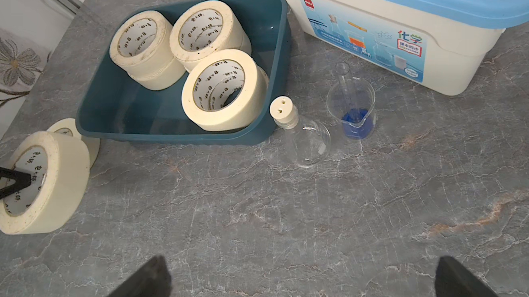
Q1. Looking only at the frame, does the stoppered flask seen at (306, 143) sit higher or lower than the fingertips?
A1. Higher.

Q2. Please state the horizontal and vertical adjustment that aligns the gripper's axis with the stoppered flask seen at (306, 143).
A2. 0.006 m to the right; 0.118 m down.

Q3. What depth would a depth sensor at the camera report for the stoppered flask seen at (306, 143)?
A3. 0.393 m.

